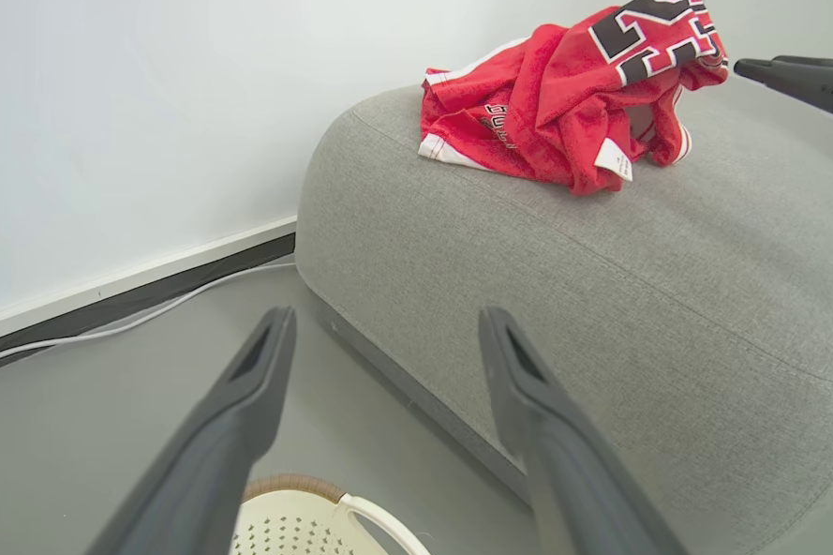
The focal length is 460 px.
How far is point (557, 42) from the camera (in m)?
0.357
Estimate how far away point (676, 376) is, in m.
0.292
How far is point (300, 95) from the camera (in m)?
0.582
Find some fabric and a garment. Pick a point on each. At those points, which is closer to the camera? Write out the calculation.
Fabric: pixel (710, 340), depth ≈ 28.5 cm
Garment: pixel (556, 111), depth ≈ 32.3 cm
Depths: 28.5 < 32.3
Closer to the camera: fabric
